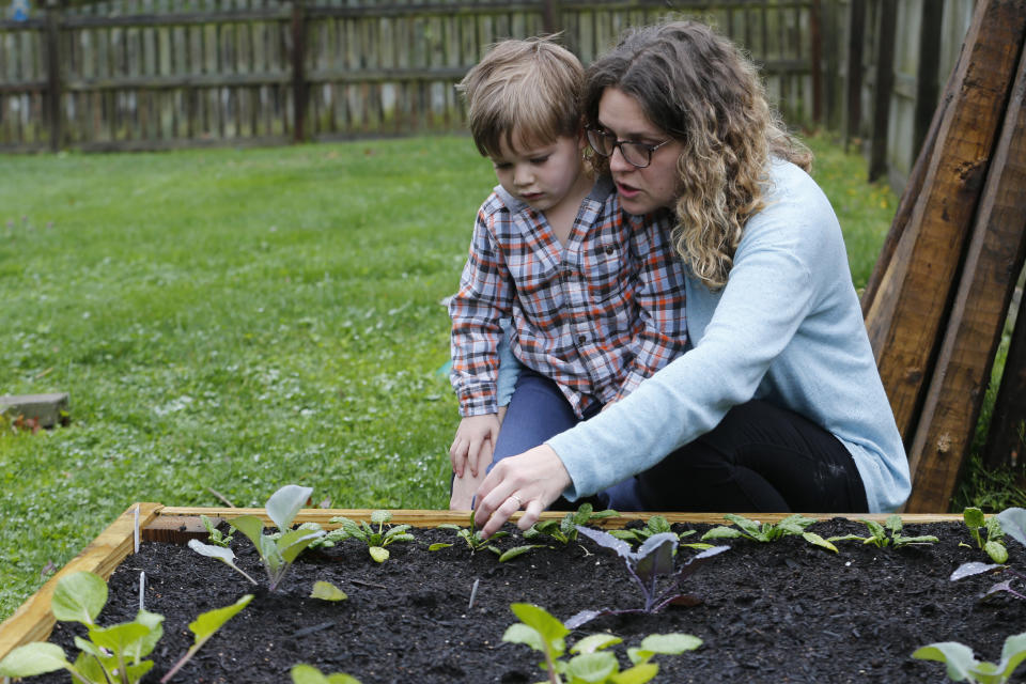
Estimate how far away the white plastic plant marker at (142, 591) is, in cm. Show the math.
Edge pixels: (142, 570), (141, 611)
Actual size across the line of sight: about 6.3 cm
Size in pixels = sqrt((142 - 141)^2 + (611 - 570)^2) = 41 px
Focal length: about 2230 px
Depth = focal length * actual size / size in pixels = 2230 * 6.3 / 41 = 342.7 cm
